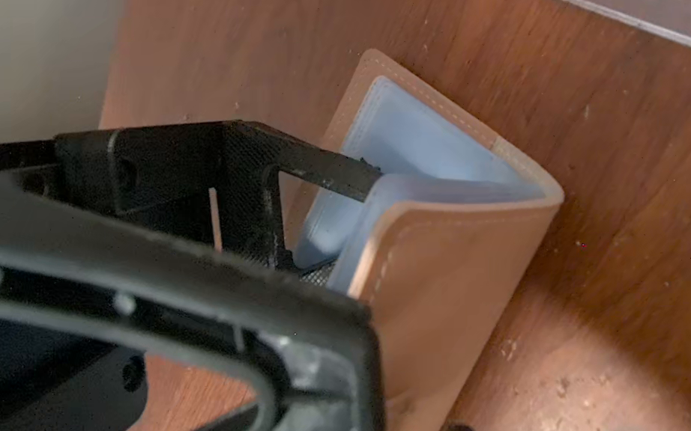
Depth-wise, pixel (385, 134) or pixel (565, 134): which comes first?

Pixel (565, 134) is closer.

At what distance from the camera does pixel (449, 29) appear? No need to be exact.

That's 163 mm.

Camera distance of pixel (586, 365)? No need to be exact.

I'd estimate 130 mm.

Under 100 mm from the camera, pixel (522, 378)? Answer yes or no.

No.

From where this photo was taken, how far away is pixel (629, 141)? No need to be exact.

Around 123 mm.

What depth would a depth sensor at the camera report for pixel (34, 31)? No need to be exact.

121 mm or so.

